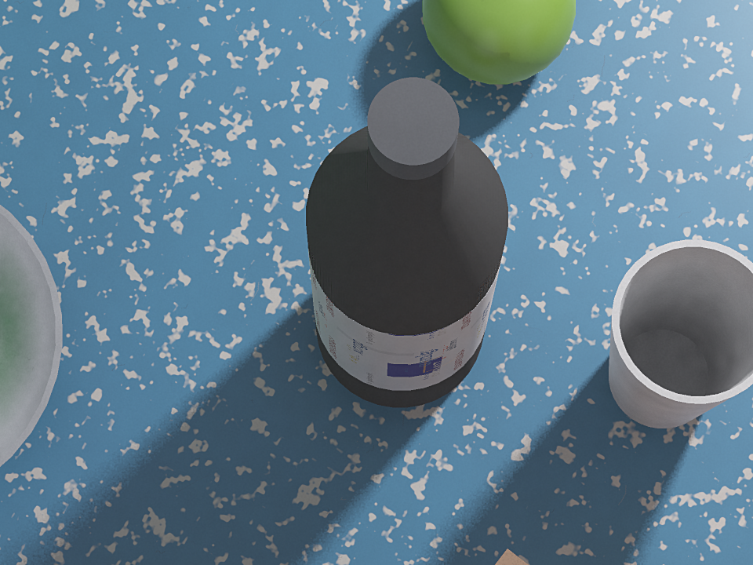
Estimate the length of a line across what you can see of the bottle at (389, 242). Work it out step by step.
True size ≈ 7.3 cm
Edge pixels: (307, 242), (504, 242)
Size in the image = 504 - 307 = 197 px
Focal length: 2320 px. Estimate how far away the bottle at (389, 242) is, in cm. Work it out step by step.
Depth = focal length × true size / size in the image = 2320 × 7.3 / 197 = 86.0 cm
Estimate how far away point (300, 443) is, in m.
1.033
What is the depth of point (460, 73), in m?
1.052
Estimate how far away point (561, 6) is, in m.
1.027
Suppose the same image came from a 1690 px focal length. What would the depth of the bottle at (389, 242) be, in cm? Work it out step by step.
Depth = focal length × true size / size in the image = 1690 × 7.3 / 197 = 62.6 cm
